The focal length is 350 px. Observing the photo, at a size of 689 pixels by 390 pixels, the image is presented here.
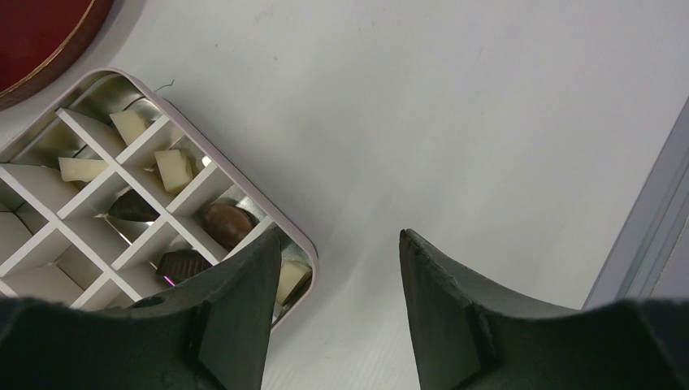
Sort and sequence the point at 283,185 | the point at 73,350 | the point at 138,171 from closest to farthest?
1. the point at 73,350
2. the point at 138,171
3. the point at 283,185

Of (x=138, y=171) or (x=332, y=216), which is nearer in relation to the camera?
(x=138, y=171)

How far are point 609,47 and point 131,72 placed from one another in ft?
1.239

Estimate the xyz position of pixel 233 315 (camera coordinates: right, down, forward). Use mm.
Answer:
(-26, 29, 85)

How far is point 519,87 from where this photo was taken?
0.279 metres

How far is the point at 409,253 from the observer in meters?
0.127

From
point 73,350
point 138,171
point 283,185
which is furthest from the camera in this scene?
point 283,185

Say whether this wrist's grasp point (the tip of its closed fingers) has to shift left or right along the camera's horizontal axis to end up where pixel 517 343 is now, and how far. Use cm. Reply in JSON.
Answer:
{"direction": "right", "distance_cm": 2.7}

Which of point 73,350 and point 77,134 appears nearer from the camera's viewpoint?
point 73,350

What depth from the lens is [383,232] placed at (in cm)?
26.7

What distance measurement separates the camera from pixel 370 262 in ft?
0.870

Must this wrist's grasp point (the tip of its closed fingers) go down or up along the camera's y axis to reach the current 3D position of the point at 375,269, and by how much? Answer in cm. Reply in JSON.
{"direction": "down", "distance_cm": 3.8}

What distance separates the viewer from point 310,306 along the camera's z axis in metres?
0.261

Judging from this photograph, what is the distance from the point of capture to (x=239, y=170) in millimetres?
259

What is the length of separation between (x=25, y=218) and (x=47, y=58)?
11.3cm

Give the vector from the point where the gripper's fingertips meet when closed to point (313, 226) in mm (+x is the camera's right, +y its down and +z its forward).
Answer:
(-20, 6, 113)

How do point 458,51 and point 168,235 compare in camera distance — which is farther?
point 458,51

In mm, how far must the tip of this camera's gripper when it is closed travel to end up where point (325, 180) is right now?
119

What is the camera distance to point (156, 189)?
21.7cm

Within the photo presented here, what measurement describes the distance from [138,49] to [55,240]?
144 mm

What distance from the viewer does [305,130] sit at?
0.265 m

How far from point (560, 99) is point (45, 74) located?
0.377 metres

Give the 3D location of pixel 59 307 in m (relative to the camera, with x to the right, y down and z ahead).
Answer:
(-0.031, 0.012, 0.039)

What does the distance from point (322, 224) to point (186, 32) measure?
176 mm

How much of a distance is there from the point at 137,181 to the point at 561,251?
0.308 metres

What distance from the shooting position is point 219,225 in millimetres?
234

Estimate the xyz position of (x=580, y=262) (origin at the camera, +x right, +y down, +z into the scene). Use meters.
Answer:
(0.190, 0.053, 0.279)
